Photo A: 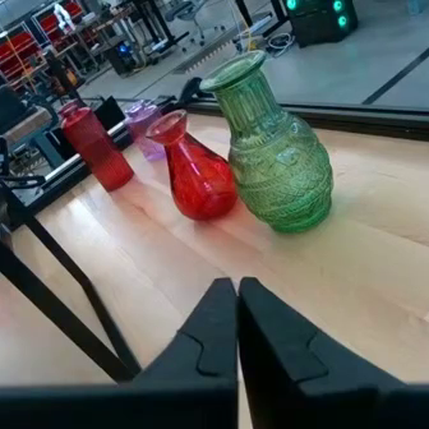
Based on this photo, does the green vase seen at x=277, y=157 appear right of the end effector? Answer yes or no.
yes

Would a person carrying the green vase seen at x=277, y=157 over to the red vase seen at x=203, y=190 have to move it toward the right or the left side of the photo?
left

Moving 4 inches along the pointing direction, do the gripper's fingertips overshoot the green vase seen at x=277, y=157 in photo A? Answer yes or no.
no

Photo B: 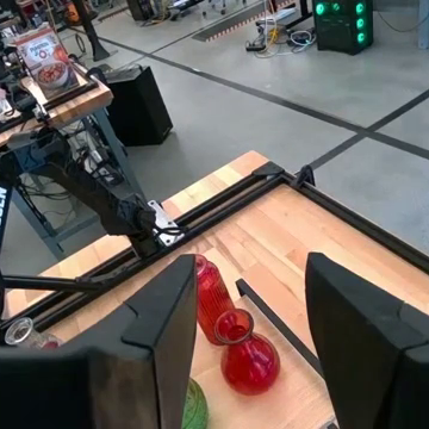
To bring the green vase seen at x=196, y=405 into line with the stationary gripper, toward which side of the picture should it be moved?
right

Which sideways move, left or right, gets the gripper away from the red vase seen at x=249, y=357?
left

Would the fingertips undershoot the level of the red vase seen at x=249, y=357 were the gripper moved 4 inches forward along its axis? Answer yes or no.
yes

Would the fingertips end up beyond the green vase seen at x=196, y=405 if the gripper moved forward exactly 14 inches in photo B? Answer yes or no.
yes

